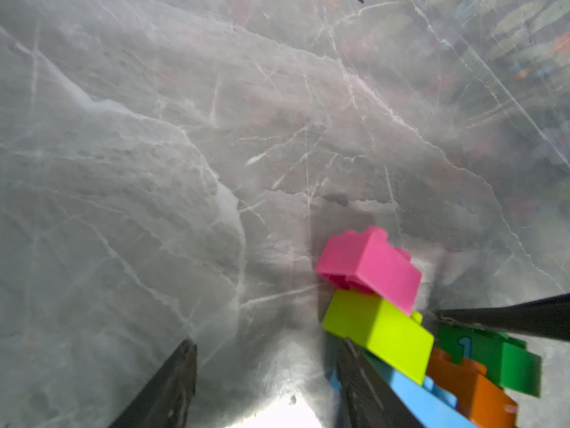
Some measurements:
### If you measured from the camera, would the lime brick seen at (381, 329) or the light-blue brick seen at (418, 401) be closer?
the light-blue brick

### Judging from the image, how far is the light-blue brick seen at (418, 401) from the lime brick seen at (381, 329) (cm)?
2.7 centimetres

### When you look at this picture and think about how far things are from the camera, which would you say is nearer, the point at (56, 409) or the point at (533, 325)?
the point at (56, 409)

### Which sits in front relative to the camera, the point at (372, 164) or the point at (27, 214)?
the point at (27, 214)

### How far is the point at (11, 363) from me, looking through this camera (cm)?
7.3 centimetres

